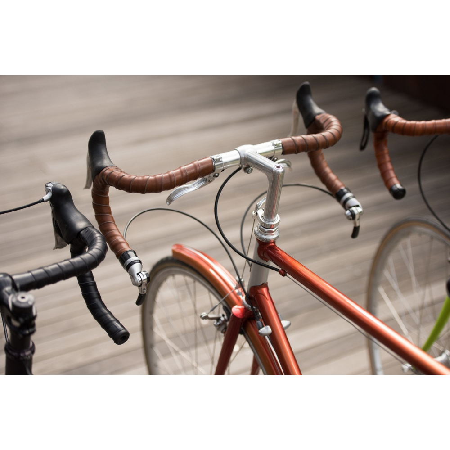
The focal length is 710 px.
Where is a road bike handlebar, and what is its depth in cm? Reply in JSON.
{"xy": [209, 168], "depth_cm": 110.9}
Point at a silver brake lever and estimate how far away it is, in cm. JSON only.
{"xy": [190, 187], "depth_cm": 111.9}
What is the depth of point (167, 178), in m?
1.081
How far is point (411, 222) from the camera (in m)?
1.568
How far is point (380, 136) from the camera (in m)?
1.416
